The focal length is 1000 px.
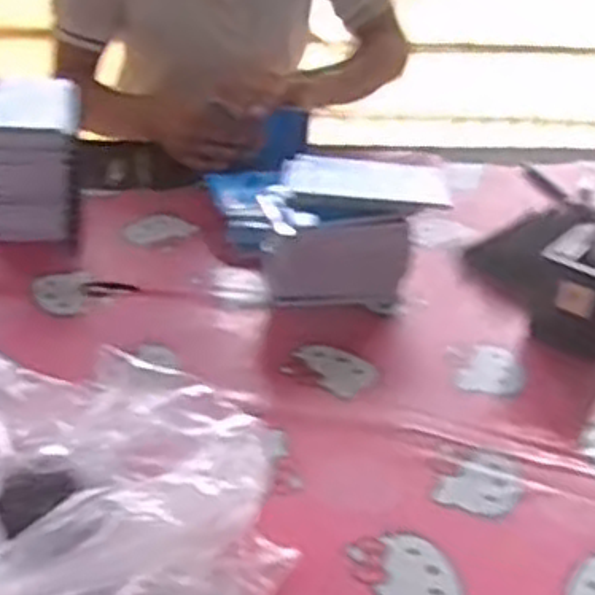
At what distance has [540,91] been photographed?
2.034m

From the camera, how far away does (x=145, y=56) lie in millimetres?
1436

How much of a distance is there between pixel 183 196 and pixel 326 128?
1011mm

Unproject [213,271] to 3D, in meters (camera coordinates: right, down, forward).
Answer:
(-0.090, -0.029, 1.067)

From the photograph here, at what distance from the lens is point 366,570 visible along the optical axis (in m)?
0.731

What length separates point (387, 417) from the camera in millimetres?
877

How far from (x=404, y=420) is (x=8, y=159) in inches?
19.15

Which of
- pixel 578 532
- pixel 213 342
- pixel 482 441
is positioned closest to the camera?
pixel 578 532

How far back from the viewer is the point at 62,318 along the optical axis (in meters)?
0.984

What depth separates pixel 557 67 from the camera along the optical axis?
2.016 m

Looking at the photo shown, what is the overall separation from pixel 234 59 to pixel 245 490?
889 millimetres

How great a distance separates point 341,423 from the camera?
2.823 ft

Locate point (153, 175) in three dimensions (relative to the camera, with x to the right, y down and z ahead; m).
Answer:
(-0.179, -0.151, 1.228)

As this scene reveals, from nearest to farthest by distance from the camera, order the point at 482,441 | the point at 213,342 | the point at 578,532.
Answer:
1. the point at 578,532
2. the point at 482,441
3. the point at 213,342

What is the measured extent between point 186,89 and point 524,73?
0.851 m

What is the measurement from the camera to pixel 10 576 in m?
0.599

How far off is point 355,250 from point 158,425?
1.206 feet

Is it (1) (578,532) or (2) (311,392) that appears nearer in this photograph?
(1) (578,532)

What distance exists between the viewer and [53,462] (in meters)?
0.733

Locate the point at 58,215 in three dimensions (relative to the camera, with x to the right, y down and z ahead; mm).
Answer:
(-255, -87, 1050)

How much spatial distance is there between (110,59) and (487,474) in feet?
2.908

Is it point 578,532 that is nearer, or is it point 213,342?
point 578,532
